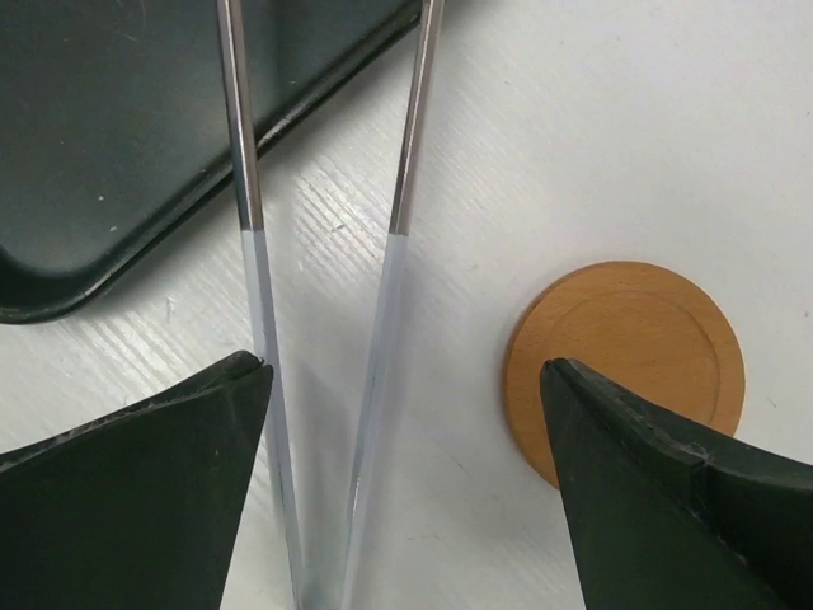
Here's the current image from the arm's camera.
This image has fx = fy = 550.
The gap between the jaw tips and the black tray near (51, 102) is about 157mm.
